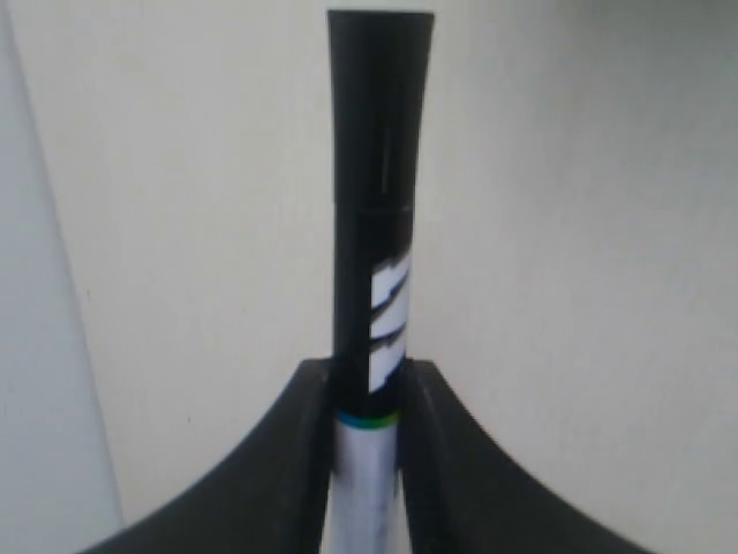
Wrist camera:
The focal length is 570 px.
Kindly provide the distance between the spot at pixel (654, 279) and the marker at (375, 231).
9.2 centimetres
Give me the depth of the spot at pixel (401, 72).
7.8 centimetres
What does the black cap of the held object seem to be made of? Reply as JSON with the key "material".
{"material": "plastic"}
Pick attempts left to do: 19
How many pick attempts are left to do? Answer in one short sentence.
There are 19 pick attempts left to do.
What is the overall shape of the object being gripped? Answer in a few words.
Long, thin and roughly cylindrical
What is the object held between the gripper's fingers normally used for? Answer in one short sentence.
It is normally used for writing or drawing.
